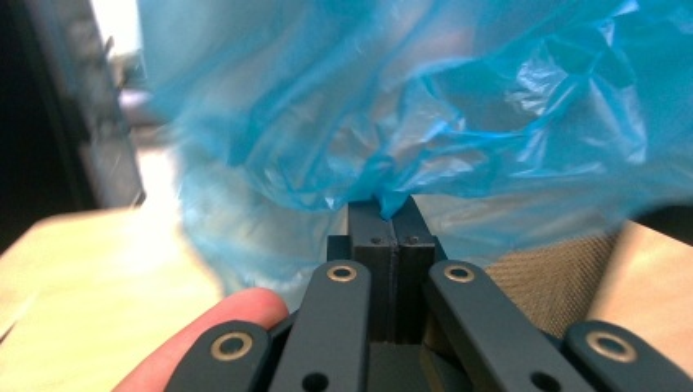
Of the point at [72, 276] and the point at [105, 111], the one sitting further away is the point at [105, 111].
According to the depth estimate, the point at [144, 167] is two hundred sixty-two centimetres from the camera.
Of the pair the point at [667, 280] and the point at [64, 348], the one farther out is the point at [667, 280].
